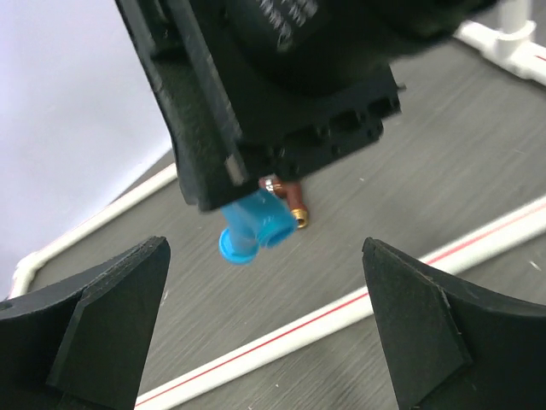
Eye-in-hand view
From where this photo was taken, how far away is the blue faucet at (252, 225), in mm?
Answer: 150 millimetres
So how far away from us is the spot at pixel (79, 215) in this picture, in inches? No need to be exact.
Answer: 28 inches
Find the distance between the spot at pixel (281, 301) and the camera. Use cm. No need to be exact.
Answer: 37 centimetres
